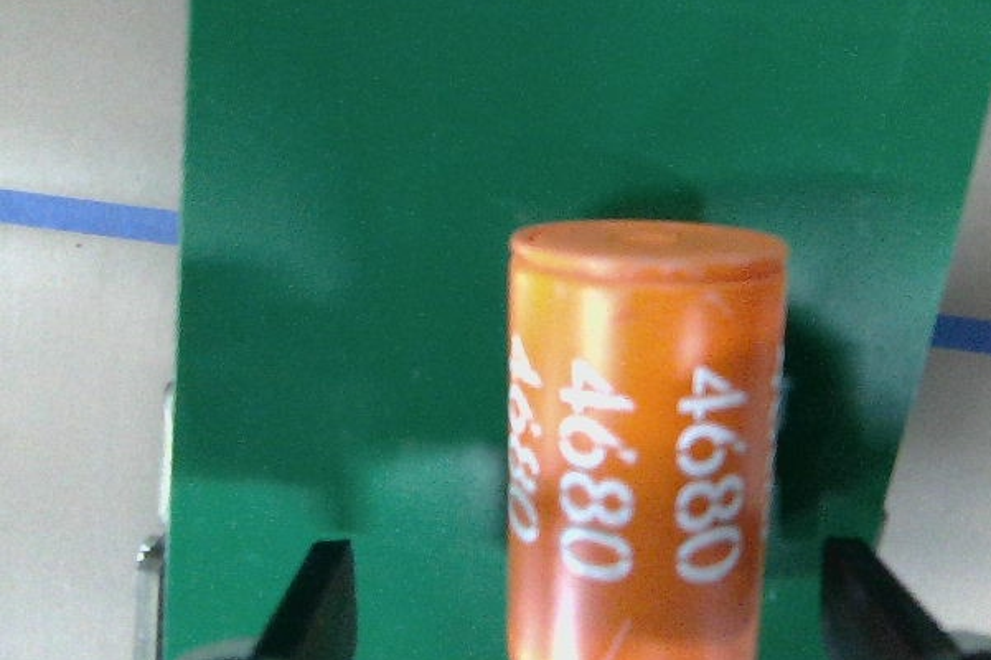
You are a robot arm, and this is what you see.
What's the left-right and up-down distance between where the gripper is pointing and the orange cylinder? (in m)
right by 0.005 m; up by 0.038 m

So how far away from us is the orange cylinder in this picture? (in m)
0.115 m

